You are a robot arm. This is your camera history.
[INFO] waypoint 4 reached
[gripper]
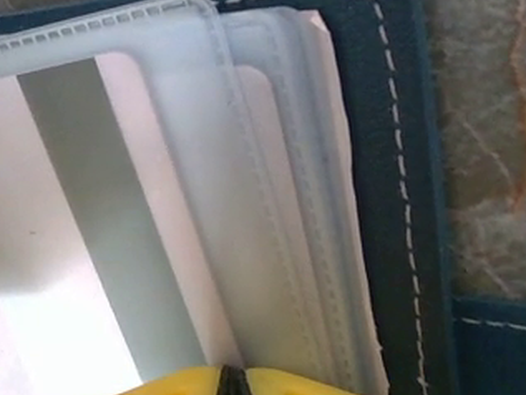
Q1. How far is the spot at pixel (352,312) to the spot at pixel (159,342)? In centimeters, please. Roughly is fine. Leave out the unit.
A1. 3

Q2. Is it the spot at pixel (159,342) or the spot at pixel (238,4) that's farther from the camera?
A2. spot at pixel (159,342)

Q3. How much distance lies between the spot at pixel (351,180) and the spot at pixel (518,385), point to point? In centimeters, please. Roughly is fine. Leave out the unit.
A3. 3

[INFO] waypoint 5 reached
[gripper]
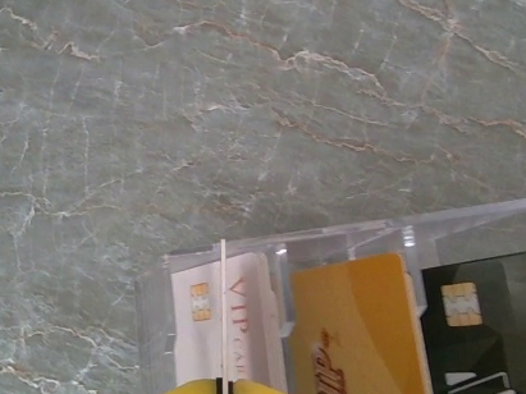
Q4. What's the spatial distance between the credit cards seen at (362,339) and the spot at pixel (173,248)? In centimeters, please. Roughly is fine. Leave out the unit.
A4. 8

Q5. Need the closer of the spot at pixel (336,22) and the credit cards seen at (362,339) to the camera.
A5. credit cards seen at (362,339)

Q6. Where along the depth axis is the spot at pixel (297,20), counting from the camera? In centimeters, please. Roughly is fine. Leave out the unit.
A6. 21

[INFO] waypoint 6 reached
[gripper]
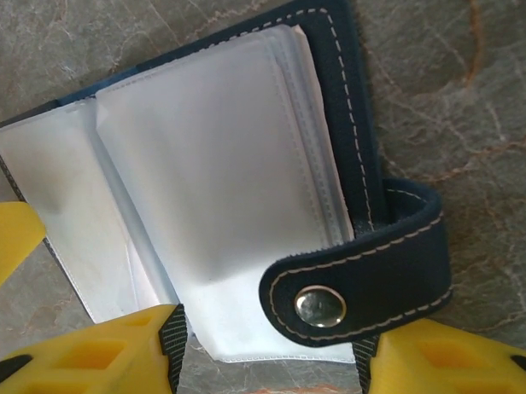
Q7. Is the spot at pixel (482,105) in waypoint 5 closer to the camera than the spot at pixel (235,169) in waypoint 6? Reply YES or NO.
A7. NO

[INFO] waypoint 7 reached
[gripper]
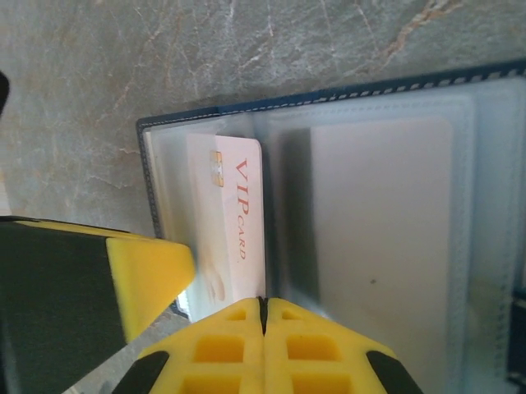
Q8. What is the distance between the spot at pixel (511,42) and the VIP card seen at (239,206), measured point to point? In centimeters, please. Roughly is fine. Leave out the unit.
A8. 8

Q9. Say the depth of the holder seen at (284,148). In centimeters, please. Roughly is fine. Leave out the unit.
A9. 11

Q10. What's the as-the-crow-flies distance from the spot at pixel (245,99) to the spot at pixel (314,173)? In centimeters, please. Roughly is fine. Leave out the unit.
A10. 4

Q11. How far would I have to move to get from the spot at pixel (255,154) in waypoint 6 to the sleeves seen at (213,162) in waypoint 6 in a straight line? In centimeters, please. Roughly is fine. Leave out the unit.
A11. 1

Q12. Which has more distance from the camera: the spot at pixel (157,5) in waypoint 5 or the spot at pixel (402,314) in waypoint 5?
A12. spot at pixel (157,5) in waypoint 5

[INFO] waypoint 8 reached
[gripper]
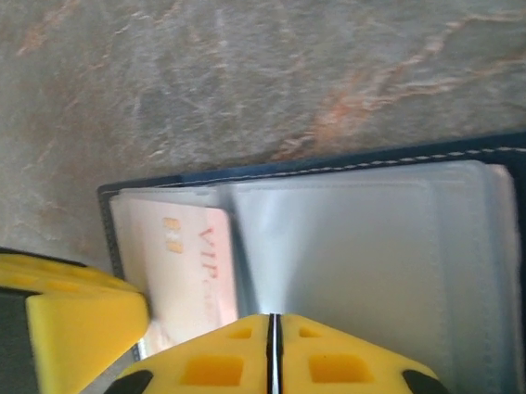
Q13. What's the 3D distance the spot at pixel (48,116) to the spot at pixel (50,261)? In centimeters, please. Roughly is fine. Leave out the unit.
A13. 8

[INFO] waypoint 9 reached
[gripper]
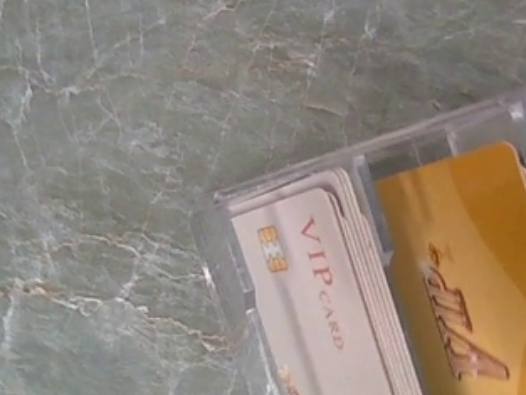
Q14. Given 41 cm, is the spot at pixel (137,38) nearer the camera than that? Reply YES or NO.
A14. YES

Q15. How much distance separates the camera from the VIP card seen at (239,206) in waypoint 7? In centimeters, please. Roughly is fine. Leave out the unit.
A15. 11

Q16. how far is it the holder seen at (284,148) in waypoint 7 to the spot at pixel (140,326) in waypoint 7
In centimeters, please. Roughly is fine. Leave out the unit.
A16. 8

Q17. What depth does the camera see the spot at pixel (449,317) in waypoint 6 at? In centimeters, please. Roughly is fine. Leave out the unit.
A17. 9

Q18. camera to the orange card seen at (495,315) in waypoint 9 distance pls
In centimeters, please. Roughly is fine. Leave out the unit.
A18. 14

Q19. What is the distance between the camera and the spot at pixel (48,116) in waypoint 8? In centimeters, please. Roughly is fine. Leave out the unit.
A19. 18

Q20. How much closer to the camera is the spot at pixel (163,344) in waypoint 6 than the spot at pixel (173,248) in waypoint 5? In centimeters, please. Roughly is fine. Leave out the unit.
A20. 11

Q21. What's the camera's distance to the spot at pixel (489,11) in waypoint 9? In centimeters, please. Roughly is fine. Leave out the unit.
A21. 18

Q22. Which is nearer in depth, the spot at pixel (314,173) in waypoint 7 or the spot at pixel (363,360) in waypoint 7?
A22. spot at pixel (363,360) in waypoint 7

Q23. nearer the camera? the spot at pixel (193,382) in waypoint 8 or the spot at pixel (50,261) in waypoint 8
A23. spot at pixel (193,382) in waypoint 8

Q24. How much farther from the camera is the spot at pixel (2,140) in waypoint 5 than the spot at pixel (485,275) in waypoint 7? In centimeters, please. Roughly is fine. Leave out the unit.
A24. 12

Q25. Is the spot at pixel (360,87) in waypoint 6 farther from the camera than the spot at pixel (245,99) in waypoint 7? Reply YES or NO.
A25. NO

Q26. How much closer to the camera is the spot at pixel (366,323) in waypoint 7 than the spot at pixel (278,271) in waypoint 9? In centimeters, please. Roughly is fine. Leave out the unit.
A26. 6

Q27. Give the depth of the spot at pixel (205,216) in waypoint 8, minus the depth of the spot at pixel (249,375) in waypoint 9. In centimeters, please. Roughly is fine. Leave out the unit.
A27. -9

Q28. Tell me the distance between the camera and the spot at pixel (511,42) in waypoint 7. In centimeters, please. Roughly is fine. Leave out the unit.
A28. 6

